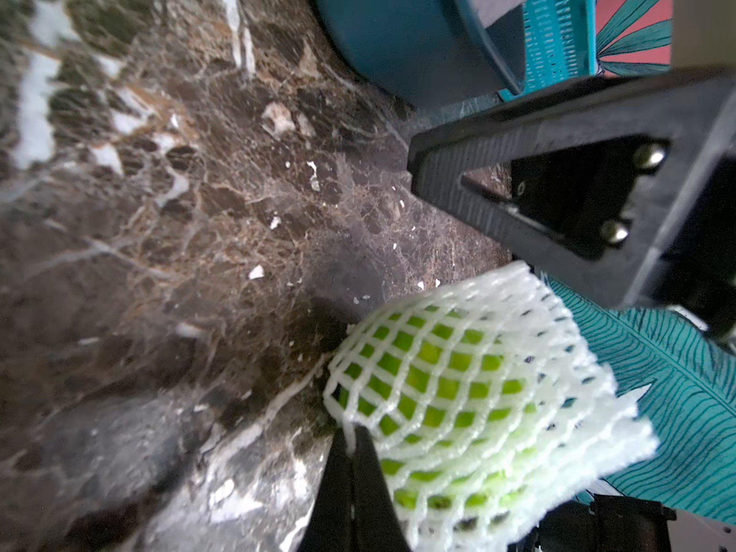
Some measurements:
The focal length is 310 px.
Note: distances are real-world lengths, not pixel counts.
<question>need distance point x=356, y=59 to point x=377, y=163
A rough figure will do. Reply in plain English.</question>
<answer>The Euclidean distance from point x=356, y=59 to point x=377, y=163 measures 5 cm.</answer>
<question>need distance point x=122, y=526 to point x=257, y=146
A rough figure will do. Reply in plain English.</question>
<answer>The Euclidean distance from point x=122, y=526 to point x=257, y=146 measures 11 cm.</answer>
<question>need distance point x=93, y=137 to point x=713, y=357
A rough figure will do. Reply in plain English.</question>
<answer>The Euclidean distance from point x=93, y=137 to point x=713, y=357 measures 80 cm.</answer>
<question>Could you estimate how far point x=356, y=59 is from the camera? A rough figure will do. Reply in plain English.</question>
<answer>From the lens, point x=356, y=59 is about 15 cm away.</answer>
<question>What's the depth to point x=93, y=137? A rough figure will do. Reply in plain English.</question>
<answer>The distance between the lens and point x=93, y=137 is 7 cm.</answer>
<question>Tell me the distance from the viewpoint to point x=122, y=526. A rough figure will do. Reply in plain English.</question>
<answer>Point x=122, y=526 appears at a camera distance of 8 cm.</answer>
